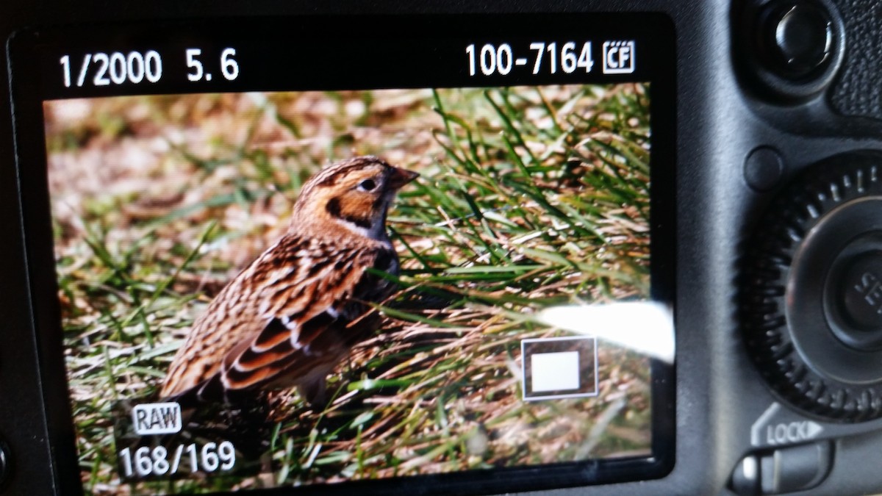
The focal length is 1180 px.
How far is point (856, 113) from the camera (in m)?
0.123
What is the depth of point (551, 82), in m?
0.122
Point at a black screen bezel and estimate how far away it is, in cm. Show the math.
Location: (384, 29)
Endpoints: (19, 156), (670, 246)
Apparent size = √((670 - 19)² + (246 - 156)²) = 657 px
Real size ≈ 6.8 cm
Depth = focal length × real size / apparent size = 1180 × 6.8 / 657 = 12.2 cm
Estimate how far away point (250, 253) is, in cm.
12.2
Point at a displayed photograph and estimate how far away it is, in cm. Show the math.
Location: (348, 281)
Endpoints: (61, 299), (647, 264)
Apparent size = √((647 - 61)² + (299 - 264)²) = 587 px
Real size ≈ 6.1 cm
Depth = focal length × real size / apparent size = 1180 × 6.1 / 587 = 12.3 cm
